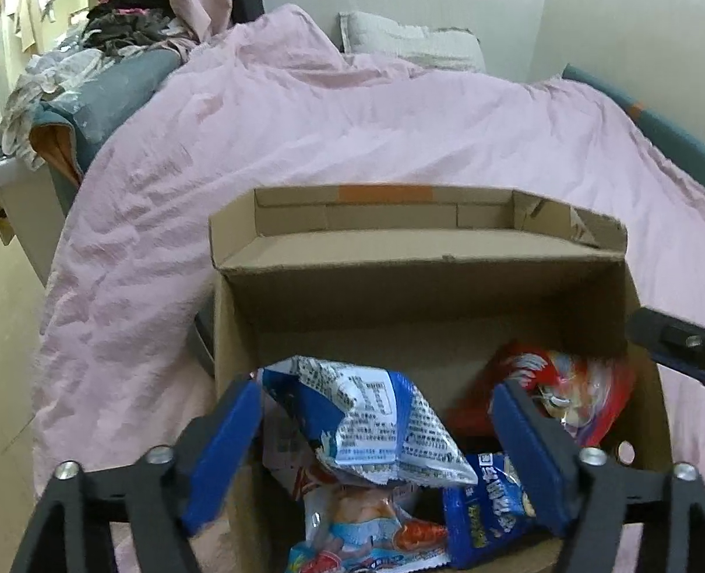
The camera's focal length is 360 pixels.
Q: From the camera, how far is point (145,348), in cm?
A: I'd estimate 29 cm.
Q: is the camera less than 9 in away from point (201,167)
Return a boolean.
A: False
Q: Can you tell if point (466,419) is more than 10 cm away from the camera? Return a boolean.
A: True
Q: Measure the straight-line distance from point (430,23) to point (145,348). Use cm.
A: About 163 cm apart.
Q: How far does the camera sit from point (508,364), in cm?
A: It's 24 cm away.
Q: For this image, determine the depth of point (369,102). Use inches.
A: The camera is 30 in from point (369,102).
